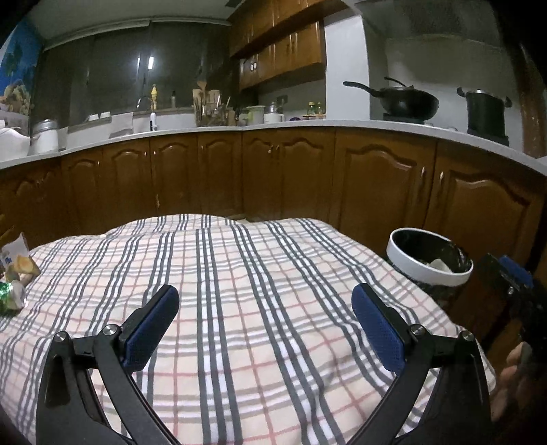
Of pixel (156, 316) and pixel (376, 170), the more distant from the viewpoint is pixel (376, 170).
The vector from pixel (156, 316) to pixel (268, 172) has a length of 1.329 metres.
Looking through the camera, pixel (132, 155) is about 1.176 metres away.
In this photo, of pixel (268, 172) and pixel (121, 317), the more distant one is pixel (268, 172).
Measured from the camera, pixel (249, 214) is 1.702 metres away.
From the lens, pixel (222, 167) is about 1.553 metres away.
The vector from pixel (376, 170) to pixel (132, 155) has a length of 1.423 metres.
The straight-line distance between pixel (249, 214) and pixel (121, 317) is 1.508 metres.
